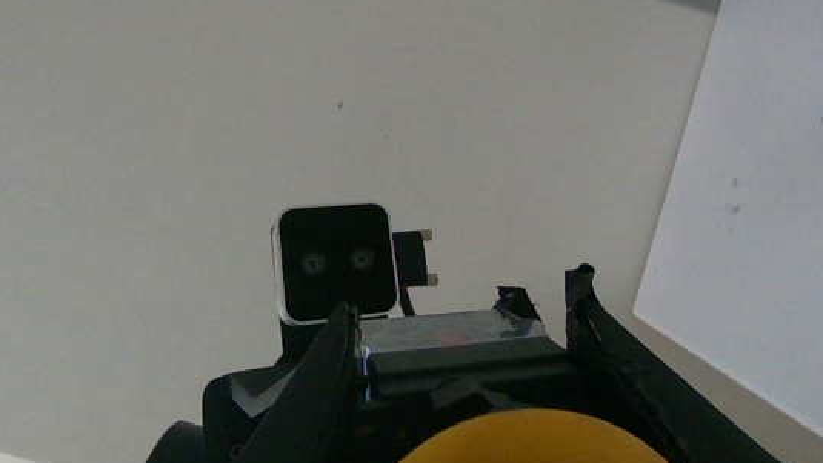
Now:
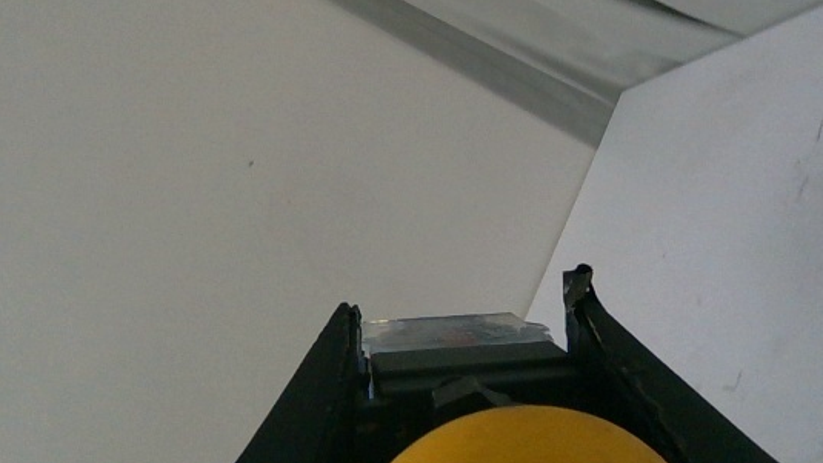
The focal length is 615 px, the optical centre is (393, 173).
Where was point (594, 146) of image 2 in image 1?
[713, 11]
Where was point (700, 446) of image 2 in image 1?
on the gripper
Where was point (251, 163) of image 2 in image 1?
[340, 104]
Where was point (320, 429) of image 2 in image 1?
on the gripper
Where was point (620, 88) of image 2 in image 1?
out of view
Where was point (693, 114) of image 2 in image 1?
out of view
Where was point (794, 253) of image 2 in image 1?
out of view
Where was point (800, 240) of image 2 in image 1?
out of view
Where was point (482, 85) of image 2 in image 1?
out of view
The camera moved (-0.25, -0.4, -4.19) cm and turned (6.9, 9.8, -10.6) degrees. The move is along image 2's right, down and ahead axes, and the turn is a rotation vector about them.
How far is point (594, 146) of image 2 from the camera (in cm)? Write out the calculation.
In image 1: (713, 11)
Lens distortion: small
Without the rotation = (713, 11) rotated by (-6.9, -9.8, 10.6) degrees = (600, 143)
Shift in x = 600 − 594 = 6 px, too small to triangulate
Depth ≈ 86.6 cm
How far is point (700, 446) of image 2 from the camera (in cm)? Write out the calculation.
In image 1: it moves with the camera, so can't triangulate
Depth ≈ 6.4 cm
